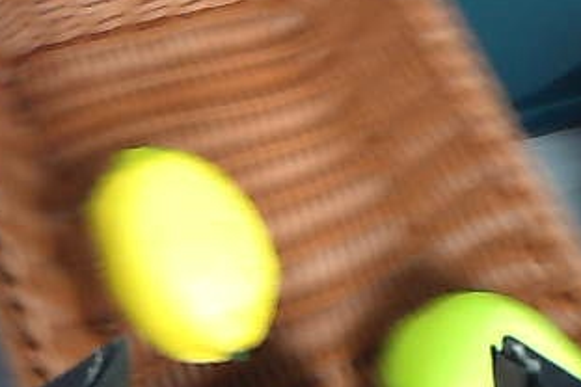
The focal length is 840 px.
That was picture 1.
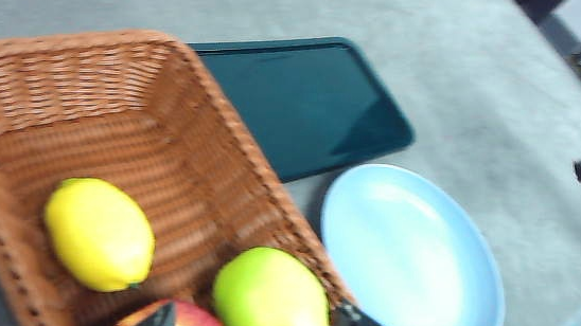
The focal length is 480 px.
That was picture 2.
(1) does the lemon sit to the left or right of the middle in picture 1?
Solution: Left.
